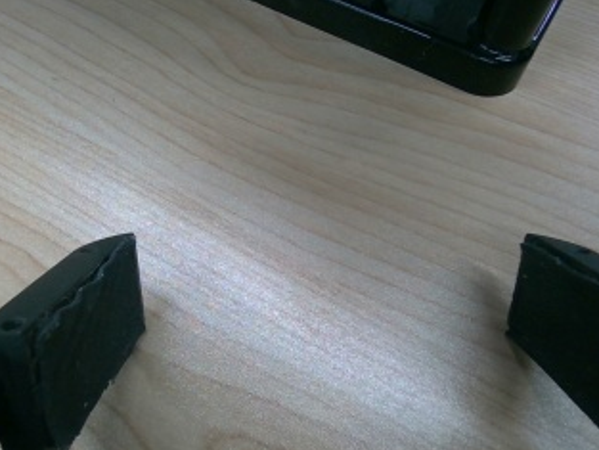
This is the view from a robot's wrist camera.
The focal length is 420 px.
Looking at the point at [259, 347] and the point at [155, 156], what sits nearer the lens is the point at [259, 347].
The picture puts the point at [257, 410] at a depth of 9 centimeters.
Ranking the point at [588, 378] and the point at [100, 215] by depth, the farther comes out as the point at [100, 215].
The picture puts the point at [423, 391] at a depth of 9 centimeters.
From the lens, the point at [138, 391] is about 9 centimeters away.
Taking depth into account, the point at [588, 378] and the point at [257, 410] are 6 centimeters apart.
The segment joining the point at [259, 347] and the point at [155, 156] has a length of 6 centimeters.
